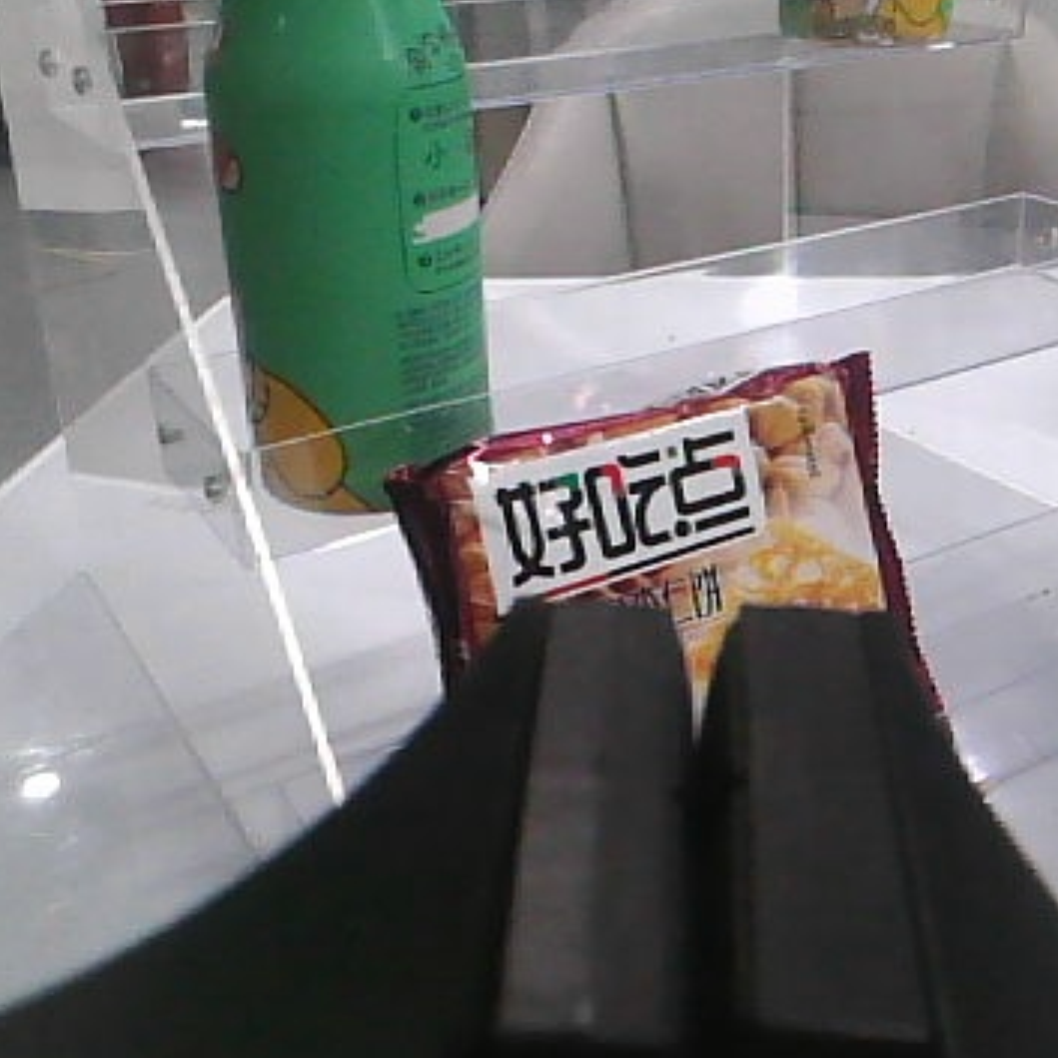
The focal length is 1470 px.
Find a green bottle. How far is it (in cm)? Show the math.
Position in the image: (337, 70)
Edges: (210, 127), (469, 100)
Size in the image = √((469 − 210)² + (127 − 100)²) = 260 px
Actual size ≈ 6.3 cm
Depth = focal length × actual size ÷ size in the image = 1470 × 6.3 ÷ 260 = 35.6 cm
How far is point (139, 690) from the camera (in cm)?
49.9
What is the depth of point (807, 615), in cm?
11.2
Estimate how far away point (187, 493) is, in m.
0.407
